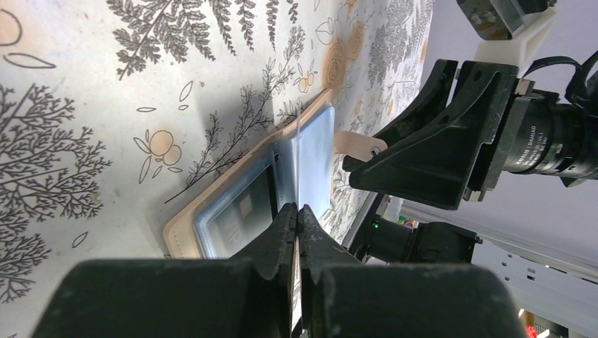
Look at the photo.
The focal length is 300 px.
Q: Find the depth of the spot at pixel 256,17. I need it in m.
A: 0.138
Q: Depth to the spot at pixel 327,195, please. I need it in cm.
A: 24.8
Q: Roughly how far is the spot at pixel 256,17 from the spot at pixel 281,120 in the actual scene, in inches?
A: 2.3
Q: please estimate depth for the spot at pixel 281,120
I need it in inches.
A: 7.1
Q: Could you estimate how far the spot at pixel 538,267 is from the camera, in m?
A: 0.377
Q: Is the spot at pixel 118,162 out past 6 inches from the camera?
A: nope
